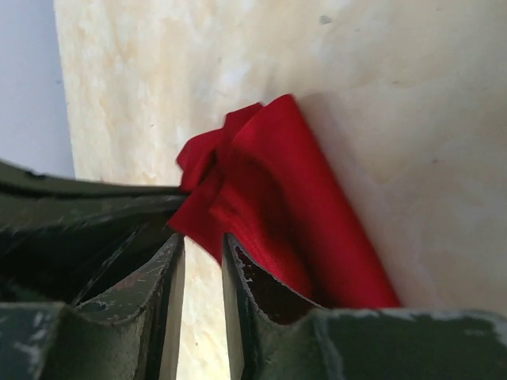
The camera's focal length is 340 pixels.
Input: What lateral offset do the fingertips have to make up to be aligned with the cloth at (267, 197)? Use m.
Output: It's 0.026 m right.
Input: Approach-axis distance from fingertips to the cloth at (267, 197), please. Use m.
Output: 0.007 m more.
